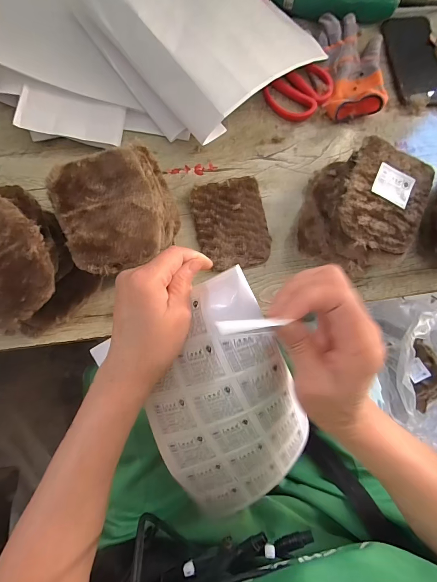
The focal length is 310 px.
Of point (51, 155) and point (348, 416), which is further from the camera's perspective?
point (51, 155)

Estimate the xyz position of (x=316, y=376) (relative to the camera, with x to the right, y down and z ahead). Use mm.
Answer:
(65, 57, 203)

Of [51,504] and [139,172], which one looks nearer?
[51,504]

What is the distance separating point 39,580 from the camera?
216mm

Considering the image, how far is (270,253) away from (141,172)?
18.7 centimetres

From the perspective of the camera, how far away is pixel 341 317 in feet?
0.615

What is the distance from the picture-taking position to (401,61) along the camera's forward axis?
1.653 feet

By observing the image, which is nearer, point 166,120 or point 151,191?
point 151,191

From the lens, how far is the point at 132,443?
1.149ft

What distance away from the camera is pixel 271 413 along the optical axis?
28.0 centimetres

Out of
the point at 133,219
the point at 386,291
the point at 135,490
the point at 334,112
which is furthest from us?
the point at 334,112

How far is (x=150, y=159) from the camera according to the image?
0.365 meters

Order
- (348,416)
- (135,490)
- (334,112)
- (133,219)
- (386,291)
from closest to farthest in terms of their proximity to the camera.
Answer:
1. (348,416)
2. (133,219)
3. (135,490)
4. (386,291)
5. (334,112)

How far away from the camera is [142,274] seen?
9.07 inches

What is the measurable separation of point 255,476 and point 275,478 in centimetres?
3.1

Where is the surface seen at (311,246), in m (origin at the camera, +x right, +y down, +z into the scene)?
(0.111, -0.054, 0.365)

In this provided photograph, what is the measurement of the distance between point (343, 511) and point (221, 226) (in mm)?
356

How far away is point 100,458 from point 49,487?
46 millimetres

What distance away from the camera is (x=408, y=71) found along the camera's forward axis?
495 mm

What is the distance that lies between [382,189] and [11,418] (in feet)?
2.690

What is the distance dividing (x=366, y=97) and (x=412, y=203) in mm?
199

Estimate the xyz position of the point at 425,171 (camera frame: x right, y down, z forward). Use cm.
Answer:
(24.6, -14.2, 36.4)

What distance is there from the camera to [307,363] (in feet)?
0.669
